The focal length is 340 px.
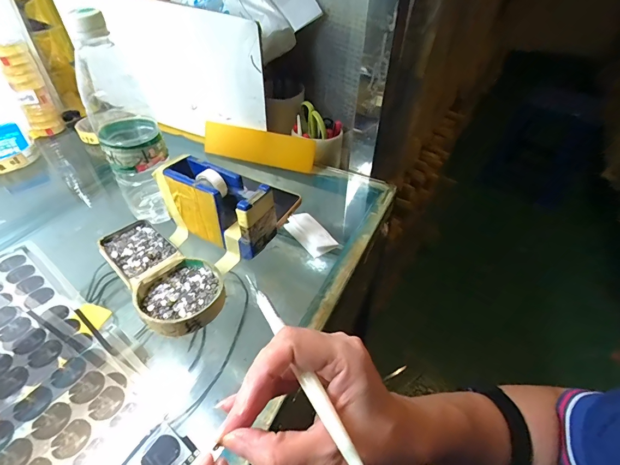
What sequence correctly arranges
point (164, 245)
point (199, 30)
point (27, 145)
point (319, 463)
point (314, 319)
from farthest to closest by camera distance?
point (27, 145), point (199, 30), point (164, 245), point (314, 319), point (319, 463)

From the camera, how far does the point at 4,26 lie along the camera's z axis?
56.8 cm

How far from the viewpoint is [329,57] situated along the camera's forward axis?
0.536 m

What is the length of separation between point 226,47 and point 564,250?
4.965ft

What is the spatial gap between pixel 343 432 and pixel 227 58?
19.21 inches

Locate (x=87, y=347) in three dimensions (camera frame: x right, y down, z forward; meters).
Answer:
(-0.200, 0.103, 0.308)

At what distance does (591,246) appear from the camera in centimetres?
134.2

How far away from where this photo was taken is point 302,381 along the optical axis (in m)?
0.194

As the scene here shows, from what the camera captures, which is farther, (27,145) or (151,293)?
(27,145)

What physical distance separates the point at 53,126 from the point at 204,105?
0.291 m

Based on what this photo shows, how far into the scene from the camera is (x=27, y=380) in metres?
0.288

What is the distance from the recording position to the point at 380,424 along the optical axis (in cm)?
19.2

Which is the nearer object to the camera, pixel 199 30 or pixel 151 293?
pixel 151 293

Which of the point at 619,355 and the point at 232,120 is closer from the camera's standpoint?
the point at 232,120

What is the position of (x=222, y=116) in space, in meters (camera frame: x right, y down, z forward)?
(-0.144, -0.192, 0.568)

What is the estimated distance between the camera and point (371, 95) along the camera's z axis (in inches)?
17.62

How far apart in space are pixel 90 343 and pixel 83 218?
0.483 m

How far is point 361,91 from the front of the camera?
1.502ft

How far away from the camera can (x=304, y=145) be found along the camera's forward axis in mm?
532

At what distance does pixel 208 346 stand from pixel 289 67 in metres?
0.463

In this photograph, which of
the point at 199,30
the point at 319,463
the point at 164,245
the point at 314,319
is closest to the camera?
the point at 319,463

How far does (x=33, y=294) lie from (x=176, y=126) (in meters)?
0.370

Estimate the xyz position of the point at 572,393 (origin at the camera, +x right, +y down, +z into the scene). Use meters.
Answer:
(0.222, 0.136, 0.291)
